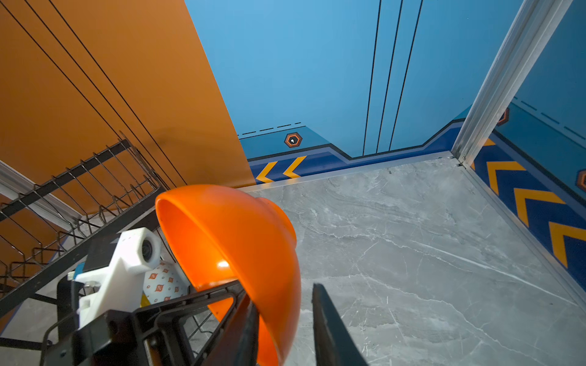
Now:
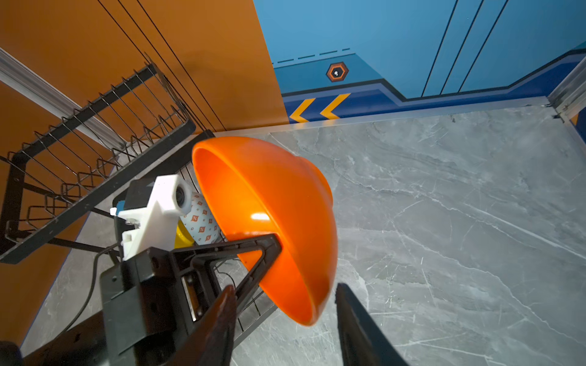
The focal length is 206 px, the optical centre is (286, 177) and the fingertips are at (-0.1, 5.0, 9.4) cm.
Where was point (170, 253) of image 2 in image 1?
[132, 314]
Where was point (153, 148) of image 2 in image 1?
[121, 216]
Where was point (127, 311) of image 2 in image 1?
out of view
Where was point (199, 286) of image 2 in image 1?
[164, 348]
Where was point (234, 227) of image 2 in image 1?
[202, 278]
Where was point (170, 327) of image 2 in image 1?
out of view
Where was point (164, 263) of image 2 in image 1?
[125, 327]
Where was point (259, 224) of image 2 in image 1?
[227, 272]
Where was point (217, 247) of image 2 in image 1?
[184, 300]
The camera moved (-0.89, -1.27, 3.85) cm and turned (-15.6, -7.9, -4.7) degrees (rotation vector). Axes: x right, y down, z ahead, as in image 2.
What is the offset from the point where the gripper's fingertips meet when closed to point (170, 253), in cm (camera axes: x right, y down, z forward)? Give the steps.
Match in image 1: (132, 314)
Lens distortion: small, but non-square pixels can throw off triangulation
Estimated depth ≈ 15.1 cm
Right of the camera ≈ -8.5 cm
Down from the camera ≈ 5.2 cm
From the fingertips = (right, down, depth) - fingertips = (-8.5, 5.2, 15.1) - (-0.1, 5.0, 9.4) = (-8.4, 0.2, 5.7) cm
Would closing now pinch that exact spot? no
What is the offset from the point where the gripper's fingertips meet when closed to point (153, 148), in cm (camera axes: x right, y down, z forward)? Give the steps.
Match in image 1: (121, 216)
Lens distortion: small, but non-square pixels can throw off triangulation
Estimated depth ≈ 25.7 cm
Right of the camera ≈ -16.6 cm
Down from the camera ≈ -3.4 cm
From the fingertips = (right, down, depth) - fingertips = (-16.6, -3.4, 25.7) - (-0.1, 5.0, 9.4) = (-16.5, -8.4, 16.3) cm
Would closing now pinch that exact spot? no
